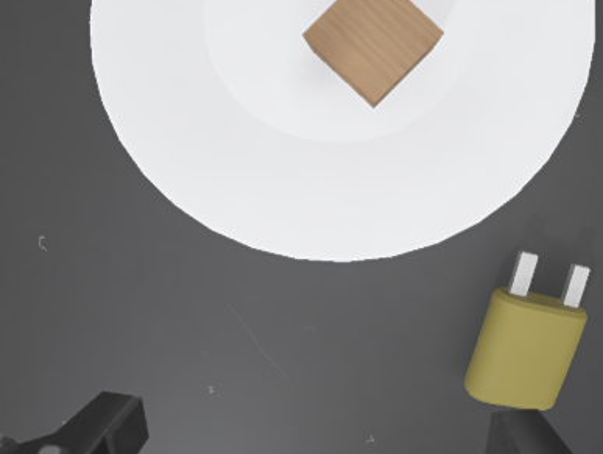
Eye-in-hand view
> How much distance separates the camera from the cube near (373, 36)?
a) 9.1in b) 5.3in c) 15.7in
b) 5.3in
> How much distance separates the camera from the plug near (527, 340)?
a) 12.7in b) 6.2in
b) 6.2in
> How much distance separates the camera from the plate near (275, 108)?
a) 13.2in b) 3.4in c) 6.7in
c) 6.7in
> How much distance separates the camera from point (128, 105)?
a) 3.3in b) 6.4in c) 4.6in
b) 6.4in
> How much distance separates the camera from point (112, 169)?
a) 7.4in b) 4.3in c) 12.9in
a) 7.4in
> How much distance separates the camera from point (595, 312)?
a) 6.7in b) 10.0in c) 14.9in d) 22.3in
a) 6.7in
